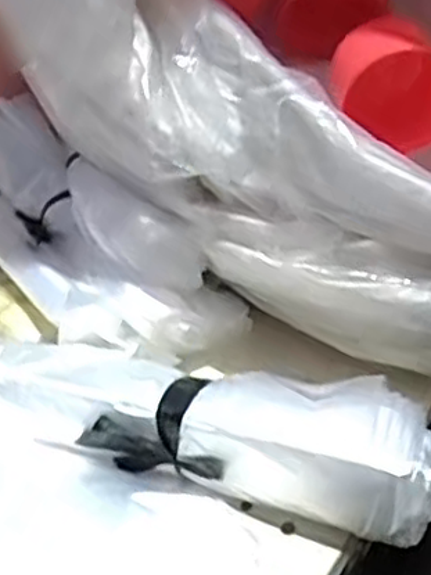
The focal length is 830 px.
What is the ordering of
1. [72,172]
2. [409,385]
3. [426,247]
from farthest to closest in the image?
[72,172]
[409,385]
[426,247]

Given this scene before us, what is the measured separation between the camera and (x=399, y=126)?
0.581 metres

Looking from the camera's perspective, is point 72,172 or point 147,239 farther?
point 72,172

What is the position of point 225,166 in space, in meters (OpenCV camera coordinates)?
(0.007, -0.080, 0.552)

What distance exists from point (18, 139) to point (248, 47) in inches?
10.98

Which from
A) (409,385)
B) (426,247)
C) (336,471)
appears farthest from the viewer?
(409,385)

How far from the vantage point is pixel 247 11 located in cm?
69.2

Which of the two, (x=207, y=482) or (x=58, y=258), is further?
(x=58, y=258)

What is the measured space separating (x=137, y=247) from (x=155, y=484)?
16.4 centimetres

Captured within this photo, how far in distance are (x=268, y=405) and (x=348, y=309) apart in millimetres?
90

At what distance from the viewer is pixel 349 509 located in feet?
1.649

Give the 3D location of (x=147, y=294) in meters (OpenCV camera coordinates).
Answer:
(-0.049, 0.005, 0.612)

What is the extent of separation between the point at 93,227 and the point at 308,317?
0.169 meters

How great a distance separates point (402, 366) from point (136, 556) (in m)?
0.228

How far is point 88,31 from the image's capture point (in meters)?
0.525

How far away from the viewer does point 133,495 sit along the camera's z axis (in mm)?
546

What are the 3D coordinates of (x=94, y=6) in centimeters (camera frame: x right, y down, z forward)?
(-7.4, -17.4, 51.6)

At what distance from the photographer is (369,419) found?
51.7cm

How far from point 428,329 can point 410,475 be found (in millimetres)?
109

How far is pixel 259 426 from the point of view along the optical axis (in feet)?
1.681

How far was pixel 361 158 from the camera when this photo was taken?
0.525 metres

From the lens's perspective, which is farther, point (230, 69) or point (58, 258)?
point (58, 258)

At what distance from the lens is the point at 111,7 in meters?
0.517
